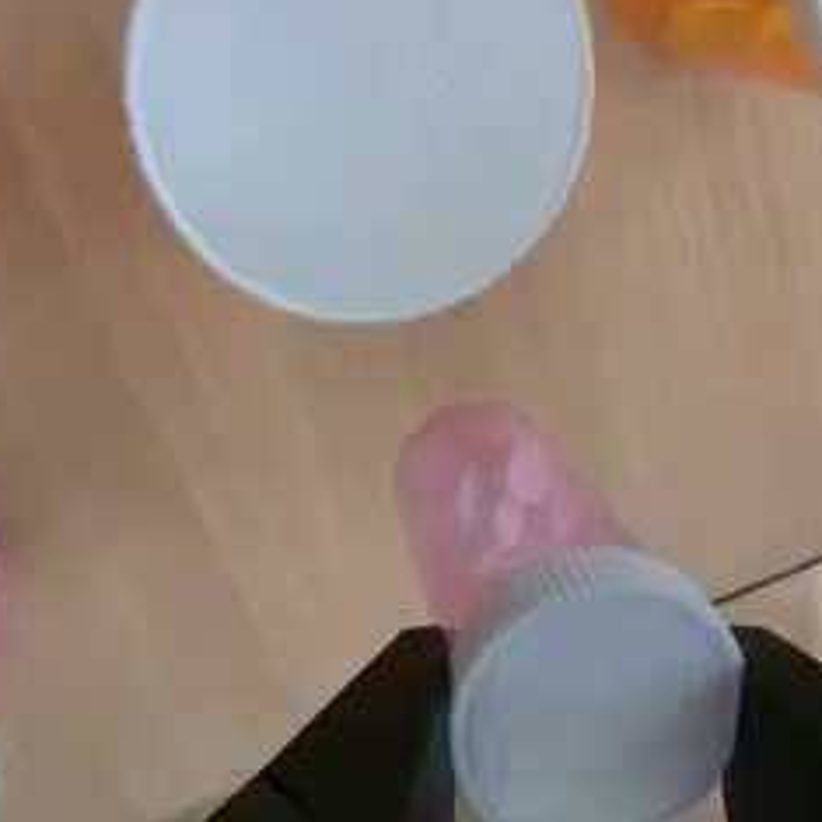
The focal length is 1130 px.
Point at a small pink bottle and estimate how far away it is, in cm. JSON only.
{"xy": [599, 662], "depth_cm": 9.3}
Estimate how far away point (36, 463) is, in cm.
17.7
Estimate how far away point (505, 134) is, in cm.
11.0
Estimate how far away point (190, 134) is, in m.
0.102
